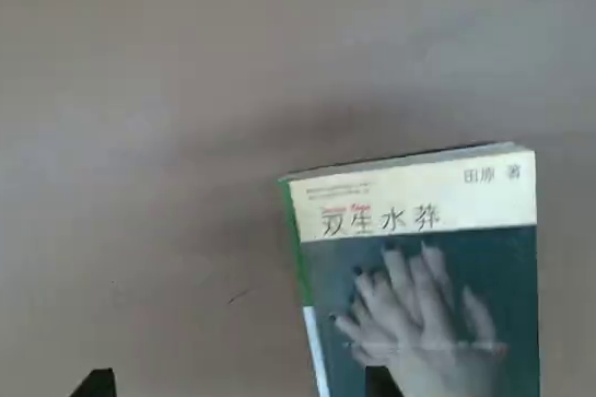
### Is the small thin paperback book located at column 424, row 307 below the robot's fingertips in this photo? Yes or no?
no

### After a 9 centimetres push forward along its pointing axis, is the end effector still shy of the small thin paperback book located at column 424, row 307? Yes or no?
yes

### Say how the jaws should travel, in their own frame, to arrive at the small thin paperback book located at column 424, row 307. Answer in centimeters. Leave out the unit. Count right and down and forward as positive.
13.0, 3.3, 17.0

